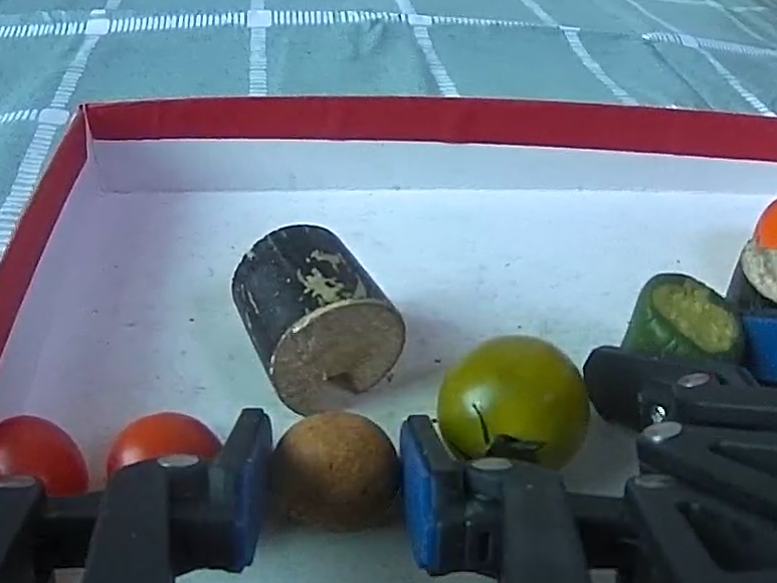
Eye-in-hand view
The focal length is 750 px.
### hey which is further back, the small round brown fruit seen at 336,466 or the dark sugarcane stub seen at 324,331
the dark sugarcane stub

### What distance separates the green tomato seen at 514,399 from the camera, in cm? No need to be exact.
15 centimeters

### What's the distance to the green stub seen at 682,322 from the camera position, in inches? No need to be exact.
7 inches

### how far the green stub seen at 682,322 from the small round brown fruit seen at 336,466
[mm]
94 millimeters

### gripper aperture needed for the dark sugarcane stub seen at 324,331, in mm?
31 millimeters

